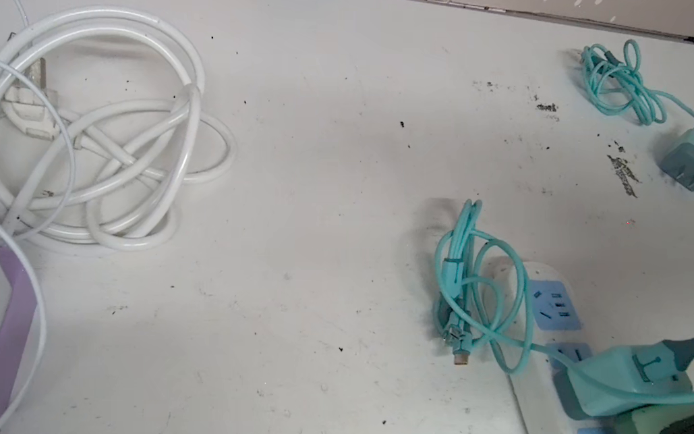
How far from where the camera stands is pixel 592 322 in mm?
365

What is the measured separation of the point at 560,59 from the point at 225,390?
51.5 cm

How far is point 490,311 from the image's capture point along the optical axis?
0.313 metres

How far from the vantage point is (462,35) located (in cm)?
53.6

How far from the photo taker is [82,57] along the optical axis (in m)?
0.332

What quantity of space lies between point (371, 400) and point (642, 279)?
0.271 m

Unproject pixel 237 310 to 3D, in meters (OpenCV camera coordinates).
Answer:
(-0.067, 0.053, 0.265)

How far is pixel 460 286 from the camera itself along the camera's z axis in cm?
31.1

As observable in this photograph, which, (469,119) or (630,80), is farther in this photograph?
(630,80)

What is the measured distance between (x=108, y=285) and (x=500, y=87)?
415mm

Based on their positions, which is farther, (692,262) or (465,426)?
(692,262)

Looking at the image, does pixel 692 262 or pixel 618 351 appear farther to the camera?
pixel 692 262

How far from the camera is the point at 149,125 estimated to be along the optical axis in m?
0.321

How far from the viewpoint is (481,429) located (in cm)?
28.0

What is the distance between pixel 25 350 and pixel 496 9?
62.8 centimetres

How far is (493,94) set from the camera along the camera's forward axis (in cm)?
49.3

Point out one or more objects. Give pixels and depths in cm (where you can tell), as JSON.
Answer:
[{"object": "spare teal charger", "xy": [692, 163], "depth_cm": 49.9}, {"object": "teal cable", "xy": [473, 281]}]

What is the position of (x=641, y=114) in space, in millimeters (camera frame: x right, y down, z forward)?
(297, -93, 546)
